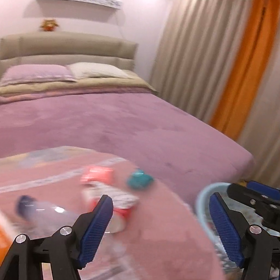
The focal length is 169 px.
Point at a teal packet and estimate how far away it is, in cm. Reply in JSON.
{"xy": [138, 181], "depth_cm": 34.6}
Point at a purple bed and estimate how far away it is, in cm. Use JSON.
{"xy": [107, 126], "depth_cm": 95.3}
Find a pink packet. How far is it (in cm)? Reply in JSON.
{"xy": [97, 175], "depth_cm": 32.5}
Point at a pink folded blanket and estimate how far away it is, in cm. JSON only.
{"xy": [156, 246], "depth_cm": 25.5}
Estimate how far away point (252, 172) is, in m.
1.764
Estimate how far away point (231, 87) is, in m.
1.733
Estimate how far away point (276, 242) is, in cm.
6.7
